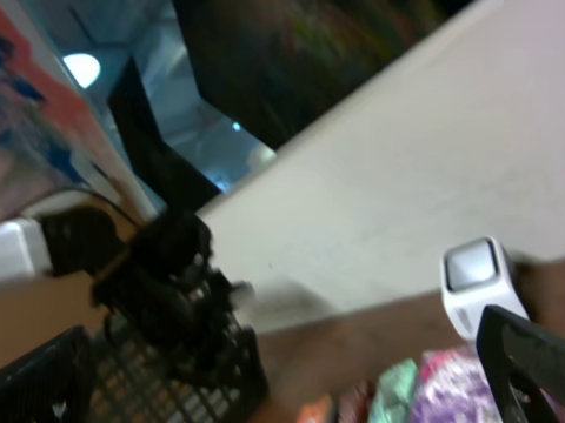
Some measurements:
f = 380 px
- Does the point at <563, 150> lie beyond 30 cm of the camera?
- yep
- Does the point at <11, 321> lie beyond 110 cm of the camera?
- nope
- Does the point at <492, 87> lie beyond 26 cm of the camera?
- yep
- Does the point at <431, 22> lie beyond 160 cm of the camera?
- nope
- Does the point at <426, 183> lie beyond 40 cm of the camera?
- yep
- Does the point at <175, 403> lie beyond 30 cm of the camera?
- yep
